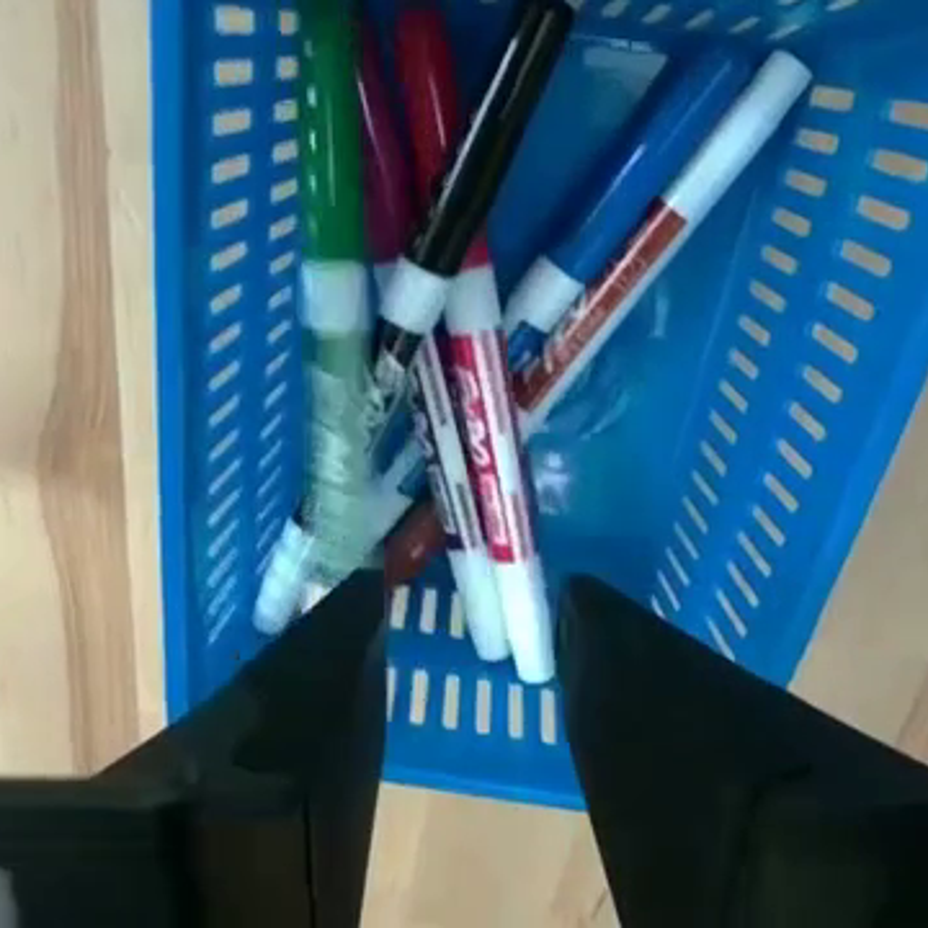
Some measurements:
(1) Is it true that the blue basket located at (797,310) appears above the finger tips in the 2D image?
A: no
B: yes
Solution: B
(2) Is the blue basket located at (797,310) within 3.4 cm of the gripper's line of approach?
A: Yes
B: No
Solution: B
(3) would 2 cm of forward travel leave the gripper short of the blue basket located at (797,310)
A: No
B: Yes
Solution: B
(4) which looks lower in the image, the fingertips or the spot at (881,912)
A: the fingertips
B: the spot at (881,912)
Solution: B
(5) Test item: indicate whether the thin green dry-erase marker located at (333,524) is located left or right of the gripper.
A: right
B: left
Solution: B
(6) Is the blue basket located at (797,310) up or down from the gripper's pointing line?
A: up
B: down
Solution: A
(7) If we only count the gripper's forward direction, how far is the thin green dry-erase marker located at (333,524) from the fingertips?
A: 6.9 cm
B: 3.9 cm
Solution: A
